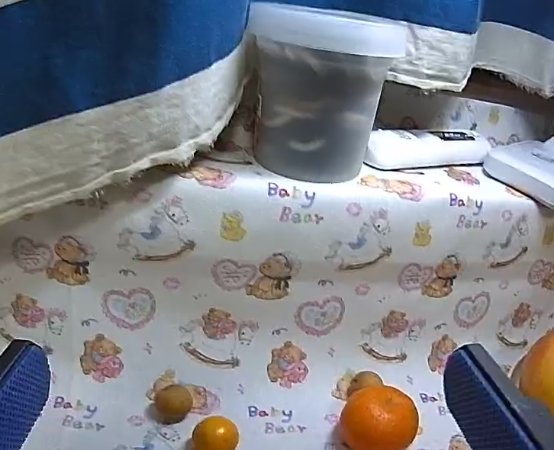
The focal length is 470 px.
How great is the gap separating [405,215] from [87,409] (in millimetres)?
251

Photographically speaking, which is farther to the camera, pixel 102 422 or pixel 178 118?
pixel 102 422

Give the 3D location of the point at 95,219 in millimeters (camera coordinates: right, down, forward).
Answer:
(-109, -3, 268)

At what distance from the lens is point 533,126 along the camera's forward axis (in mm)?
443

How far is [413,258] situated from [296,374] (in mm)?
118

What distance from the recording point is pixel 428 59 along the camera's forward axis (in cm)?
31.7

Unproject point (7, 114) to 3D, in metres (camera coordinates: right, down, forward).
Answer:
(-0.134, -0.055, 0.202)

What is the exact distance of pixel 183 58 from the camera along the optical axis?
225 mm

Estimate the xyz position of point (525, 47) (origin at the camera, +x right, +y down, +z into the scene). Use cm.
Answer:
(23.7, -16.3, 37.6)

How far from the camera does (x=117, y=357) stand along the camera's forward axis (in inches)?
11.97

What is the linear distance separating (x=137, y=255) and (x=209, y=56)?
13.0 centimetres

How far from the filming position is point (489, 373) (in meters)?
0.094

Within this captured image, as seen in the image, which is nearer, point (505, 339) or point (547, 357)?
point (547, 357)

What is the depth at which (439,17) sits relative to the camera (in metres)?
0.299

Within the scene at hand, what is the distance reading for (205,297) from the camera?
0.308m

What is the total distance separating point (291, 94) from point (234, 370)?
0.632ft

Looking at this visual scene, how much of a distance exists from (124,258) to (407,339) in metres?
0.222

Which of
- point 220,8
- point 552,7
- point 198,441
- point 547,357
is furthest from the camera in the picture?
point 552,7

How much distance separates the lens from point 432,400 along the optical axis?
0.332 metres

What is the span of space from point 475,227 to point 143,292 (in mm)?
241

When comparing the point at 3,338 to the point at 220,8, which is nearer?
the point at 220,8

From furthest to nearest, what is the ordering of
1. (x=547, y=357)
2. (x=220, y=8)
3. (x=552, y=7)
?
(x=552, y=7), (x=547, y=357), (x=220, y=8)

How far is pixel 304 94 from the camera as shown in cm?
27.8
